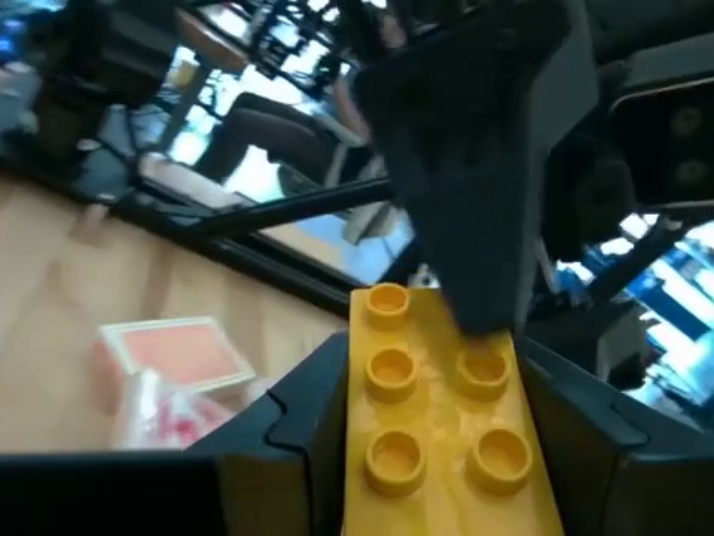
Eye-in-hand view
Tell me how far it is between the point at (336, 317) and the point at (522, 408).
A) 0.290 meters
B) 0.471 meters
B
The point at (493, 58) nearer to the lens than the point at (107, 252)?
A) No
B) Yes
B
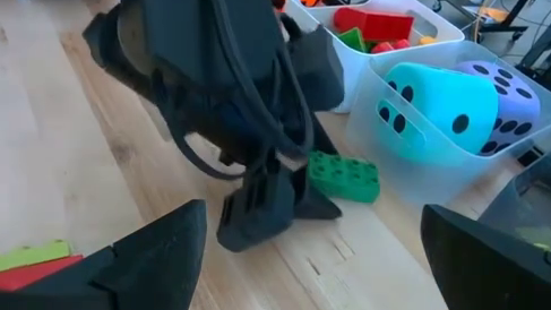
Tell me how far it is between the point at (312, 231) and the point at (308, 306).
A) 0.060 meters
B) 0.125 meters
A
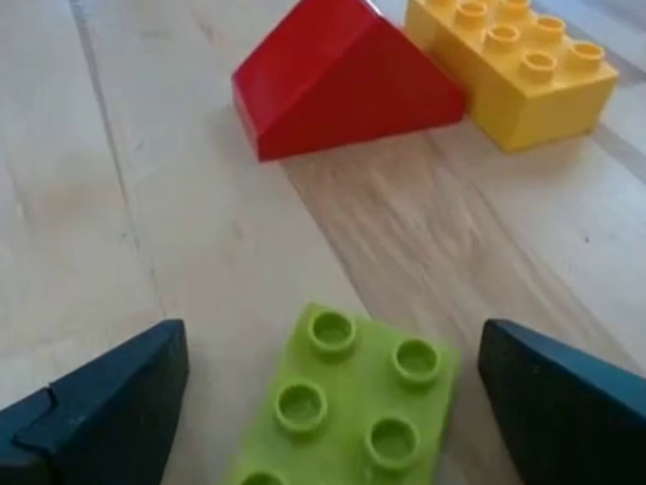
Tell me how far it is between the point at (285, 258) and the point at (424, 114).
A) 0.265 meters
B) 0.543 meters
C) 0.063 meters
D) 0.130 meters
C
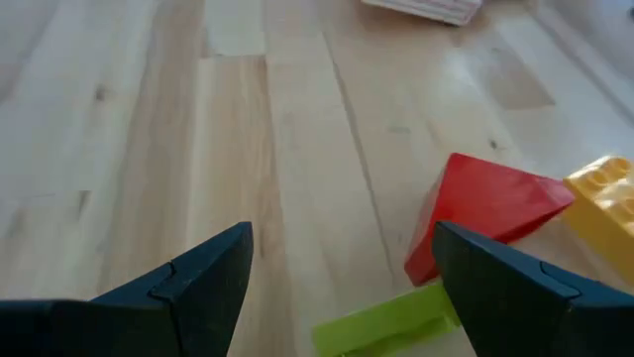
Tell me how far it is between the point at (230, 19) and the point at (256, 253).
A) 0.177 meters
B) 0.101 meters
A
